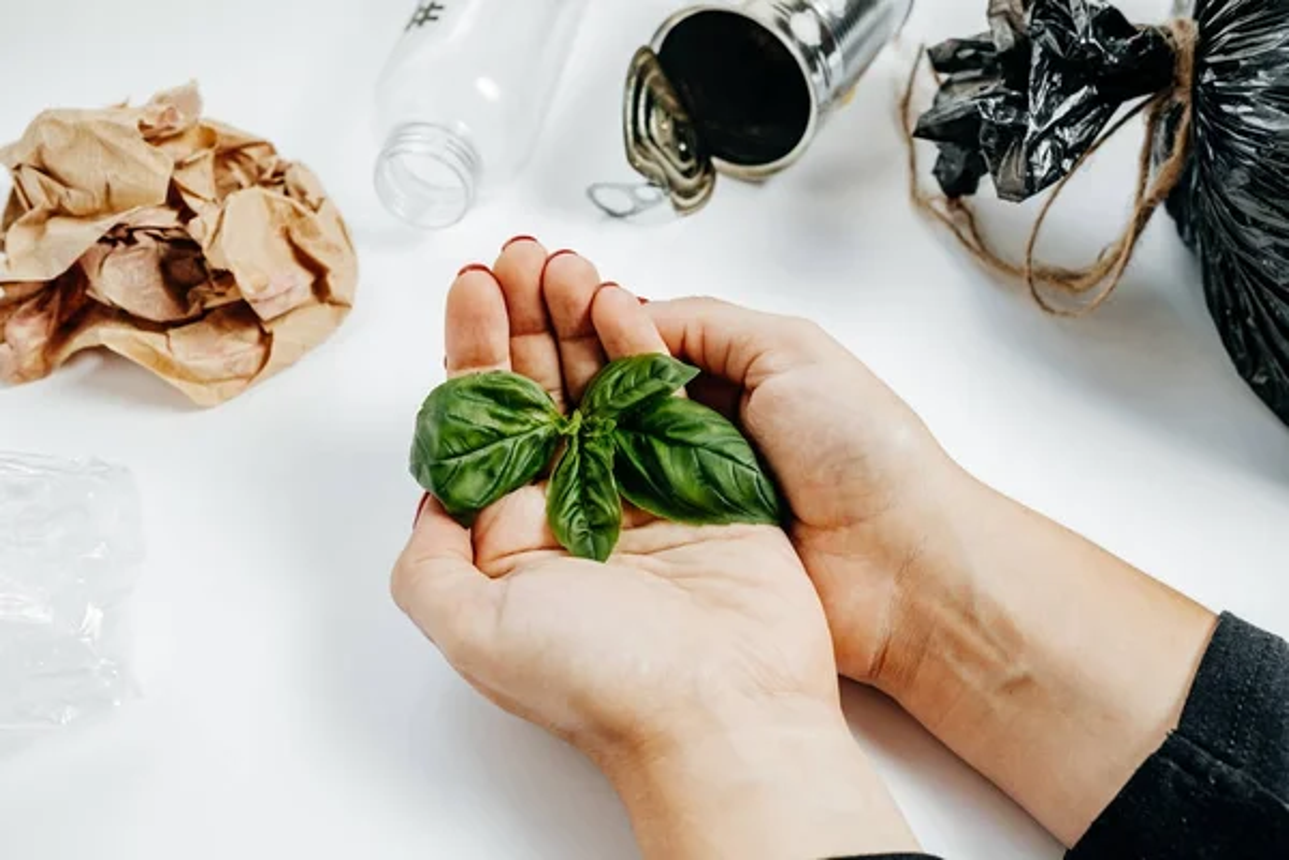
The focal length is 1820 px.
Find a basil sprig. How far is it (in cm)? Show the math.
Pixel: (594, 454)
Endpoints: (417, 437), (770, 480)
Span in the image = sqrt((770 - 417)^2 + (480 - 437)^2) = 356 px
True span: about 11.4 cm
Distance = focal length * true span / span in the image = 1820 * 11.4 / 356 = 58.3 cm
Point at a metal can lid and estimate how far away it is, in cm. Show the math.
Pixel: (664, 136)
Endpoints: (634, 56), (694, 211)
Span in the image = sqrt((694 - 634)^2 + (211 - 56)^2) = 166 px
True span: about 6.6 cm
Distance = focal length * true span / span in the image = 1820 * 6.6 / 166 = 72.4 cm
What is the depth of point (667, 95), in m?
0.721
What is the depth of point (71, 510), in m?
0.617
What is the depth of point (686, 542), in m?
0.595
